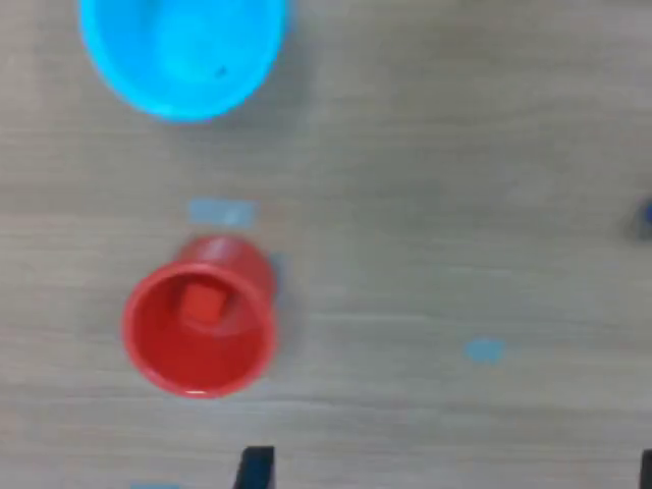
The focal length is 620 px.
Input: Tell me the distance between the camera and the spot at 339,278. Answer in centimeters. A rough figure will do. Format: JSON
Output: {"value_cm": 44}
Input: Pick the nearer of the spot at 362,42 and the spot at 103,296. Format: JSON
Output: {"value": "spot at 362,42"}
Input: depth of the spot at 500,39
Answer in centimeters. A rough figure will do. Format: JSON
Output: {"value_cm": 37}
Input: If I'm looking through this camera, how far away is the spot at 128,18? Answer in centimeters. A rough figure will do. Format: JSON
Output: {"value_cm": 34}
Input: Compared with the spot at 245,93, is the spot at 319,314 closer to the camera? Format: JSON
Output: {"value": false}
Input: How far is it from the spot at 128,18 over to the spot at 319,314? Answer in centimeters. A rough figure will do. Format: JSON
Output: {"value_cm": 23}
